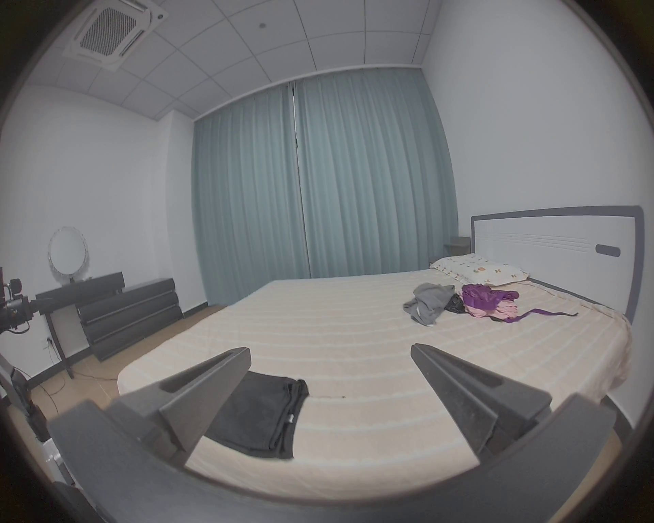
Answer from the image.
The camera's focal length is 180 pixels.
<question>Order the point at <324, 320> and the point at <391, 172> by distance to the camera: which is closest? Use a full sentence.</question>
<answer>Comparing the point at <324, 320> and the point at <391, 172>, the smaller distance from the camera belongs to the point at <324, 320>.</answer>
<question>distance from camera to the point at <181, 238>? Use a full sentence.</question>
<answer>The point at <181, 238> has a depth from the camera of 1.89 meters.</answer>
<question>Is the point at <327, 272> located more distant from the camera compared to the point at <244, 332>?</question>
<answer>yep</answer>
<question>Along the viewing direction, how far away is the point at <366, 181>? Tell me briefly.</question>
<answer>The depth of the point at <366, 181> is 1.70 meters.</answer>
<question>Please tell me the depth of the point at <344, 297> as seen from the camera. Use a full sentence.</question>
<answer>Looking through the camera, the point at <344, 297> is about 1.04 meters away.</answer>
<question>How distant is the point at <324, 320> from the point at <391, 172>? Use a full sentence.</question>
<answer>Going straight from the point at <391, 172> to the point at <324, 320> covers 1.62 meters.</answer>
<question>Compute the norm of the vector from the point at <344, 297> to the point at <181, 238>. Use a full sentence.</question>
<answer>The actual distance between the point at <344, 297> and the point at <181, 238> is close to 2.24 meters.</answer>
